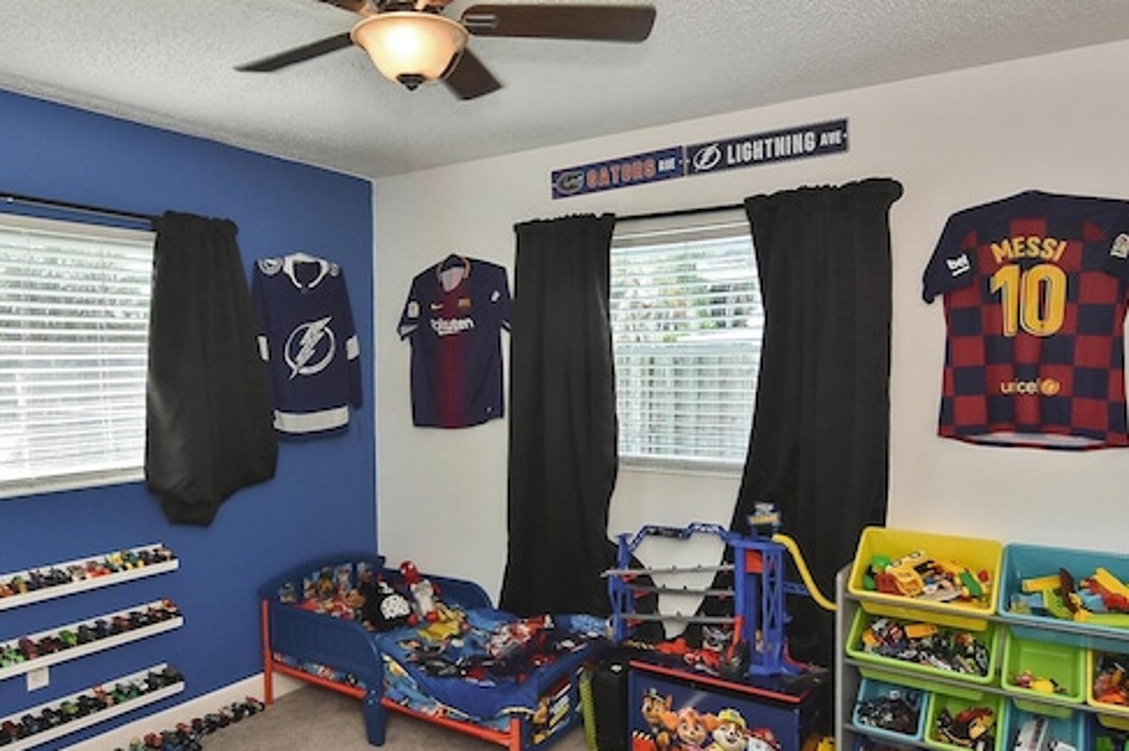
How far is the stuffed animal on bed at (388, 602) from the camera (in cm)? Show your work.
Edges: (378, 575), (378, 632)
True span ≈ 24.0 cm
Span in the image = 632 - 575 = 57 px
Focal length ≈ 800 px
Depth = focal length · true span / span in the image = 800 · 24.0 / 57 = 336.8 cm
